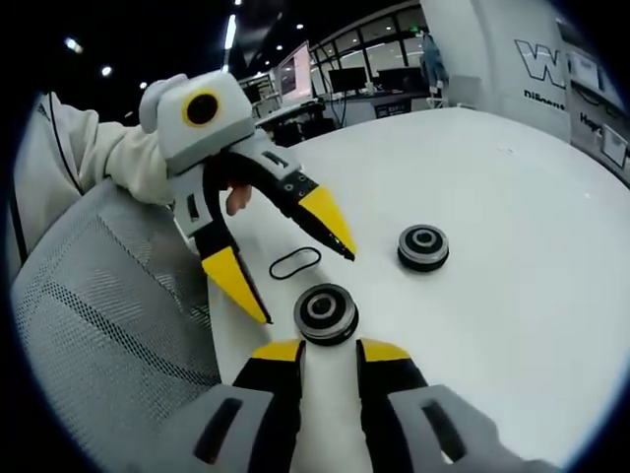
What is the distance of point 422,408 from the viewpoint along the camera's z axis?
0.138ft

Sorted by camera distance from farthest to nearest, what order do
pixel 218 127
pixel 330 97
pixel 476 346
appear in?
1. pixel 330 97
2. pixel 218 127
3. pixel 476 346

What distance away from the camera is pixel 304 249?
0.686 ft

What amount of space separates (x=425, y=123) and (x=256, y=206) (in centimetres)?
55.0

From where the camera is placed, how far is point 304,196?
12.6 cm

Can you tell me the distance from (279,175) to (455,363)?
167mm

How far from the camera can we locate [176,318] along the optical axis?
0.561 feet

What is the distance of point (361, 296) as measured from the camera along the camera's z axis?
0.153 meters

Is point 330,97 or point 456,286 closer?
point 456,286

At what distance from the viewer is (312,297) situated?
0.141 m

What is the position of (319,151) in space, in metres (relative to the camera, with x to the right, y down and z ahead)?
(-0.011, -0.214, 0.458)

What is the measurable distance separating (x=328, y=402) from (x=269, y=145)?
18.5 centimetres

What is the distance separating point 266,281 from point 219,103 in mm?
156

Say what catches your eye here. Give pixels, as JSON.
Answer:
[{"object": "thin black rubber ring", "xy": [293, 262]}]

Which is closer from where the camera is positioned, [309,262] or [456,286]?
[456,286]

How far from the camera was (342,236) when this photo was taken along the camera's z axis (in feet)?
0.399

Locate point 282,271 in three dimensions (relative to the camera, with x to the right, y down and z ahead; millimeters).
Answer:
(-40, 28, 194)

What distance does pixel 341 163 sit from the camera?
0.363 meters
